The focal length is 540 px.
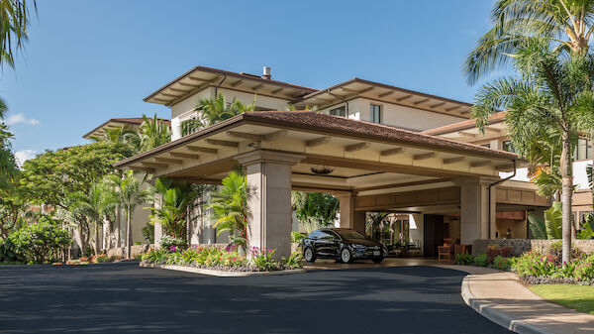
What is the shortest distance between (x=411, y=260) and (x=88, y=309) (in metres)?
19.2

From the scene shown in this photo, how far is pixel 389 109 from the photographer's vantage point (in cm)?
3594

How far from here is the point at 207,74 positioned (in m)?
34.0

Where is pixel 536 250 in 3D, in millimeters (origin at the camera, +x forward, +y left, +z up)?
(18297, -8044, -2798)

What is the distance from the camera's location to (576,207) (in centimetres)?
2600

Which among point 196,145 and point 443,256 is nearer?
point 196,145

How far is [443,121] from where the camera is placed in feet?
127

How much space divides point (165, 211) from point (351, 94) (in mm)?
16005

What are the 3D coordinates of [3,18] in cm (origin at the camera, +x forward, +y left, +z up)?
(899, 485, 246)

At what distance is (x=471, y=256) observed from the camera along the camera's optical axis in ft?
70.4

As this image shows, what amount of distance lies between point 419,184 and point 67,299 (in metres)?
19.2

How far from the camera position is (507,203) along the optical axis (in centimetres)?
2734

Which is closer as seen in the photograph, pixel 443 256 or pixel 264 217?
pixel 264 217

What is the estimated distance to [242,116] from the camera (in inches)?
613

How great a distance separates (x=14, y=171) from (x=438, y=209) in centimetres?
2261

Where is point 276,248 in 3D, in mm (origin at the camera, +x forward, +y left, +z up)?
(17625, 658, -2631)

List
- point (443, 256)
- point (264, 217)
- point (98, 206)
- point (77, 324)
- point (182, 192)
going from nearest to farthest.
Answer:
point (77, 324)
point (264, 217)
point (182, 192)
point (443, 256)
point (98, 206)

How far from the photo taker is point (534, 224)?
22.6 meters

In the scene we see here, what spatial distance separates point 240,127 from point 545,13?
36.4 feet

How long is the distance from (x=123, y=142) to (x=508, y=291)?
110 feet

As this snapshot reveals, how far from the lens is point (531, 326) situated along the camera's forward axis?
7938 millimetres

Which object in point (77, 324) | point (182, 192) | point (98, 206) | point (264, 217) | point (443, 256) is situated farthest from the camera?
point (98, 206)
